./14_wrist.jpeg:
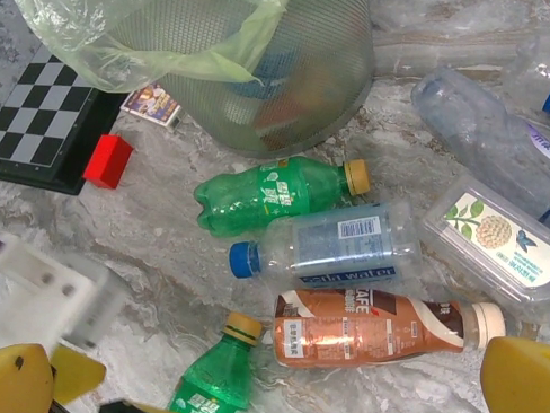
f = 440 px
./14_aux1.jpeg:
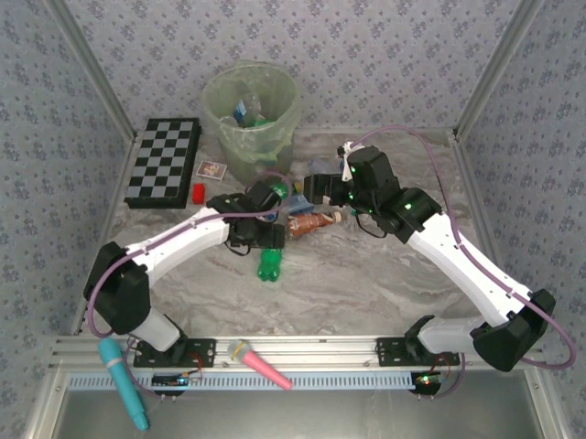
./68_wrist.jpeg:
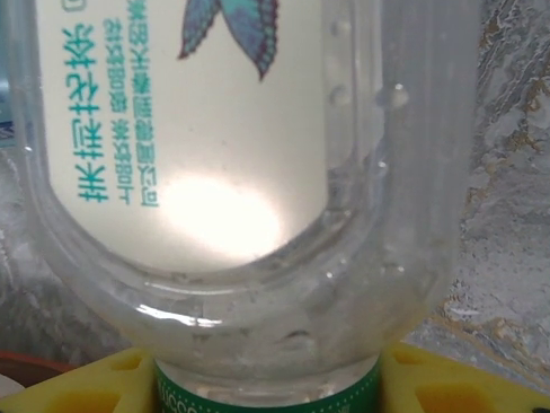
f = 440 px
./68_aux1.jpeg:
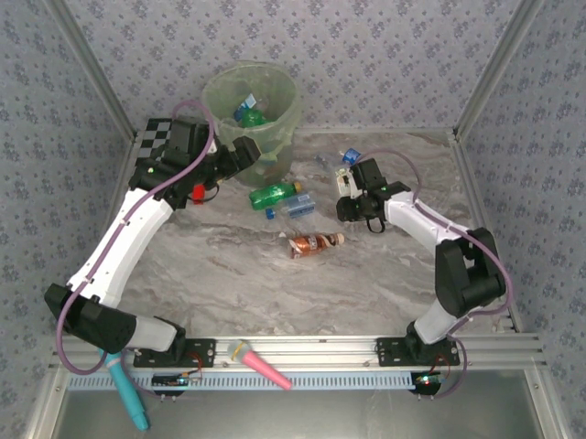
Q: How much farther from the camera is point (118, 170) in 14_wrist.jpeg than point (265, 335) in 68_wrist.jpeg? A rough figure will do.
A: 47 centimetres
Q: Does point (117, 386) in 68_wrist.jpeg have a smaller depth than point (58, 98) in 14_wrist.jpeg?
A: yep
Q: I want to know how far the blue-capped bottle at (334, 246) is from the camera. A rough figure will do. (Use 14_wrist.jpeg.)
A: 35 centimetres
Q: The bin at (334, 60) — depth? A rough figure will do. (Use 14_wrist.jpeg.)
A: 37 centimetres
